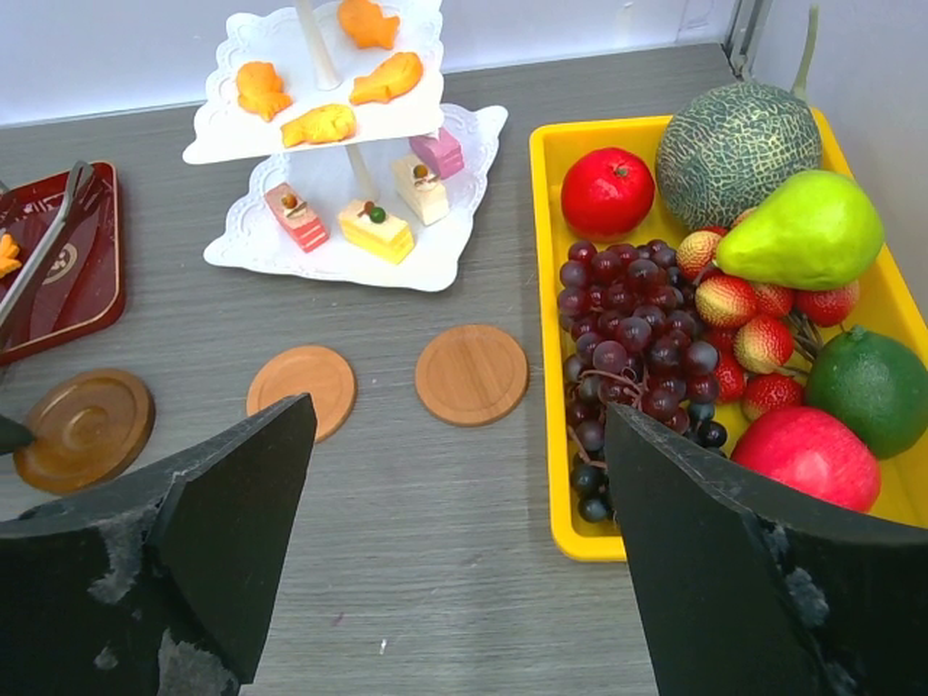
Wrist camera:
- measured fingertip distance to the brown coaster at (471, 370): 30cm
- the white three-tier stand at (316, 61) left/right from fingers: 12cm left
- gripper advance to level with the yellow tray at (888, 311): 18cm
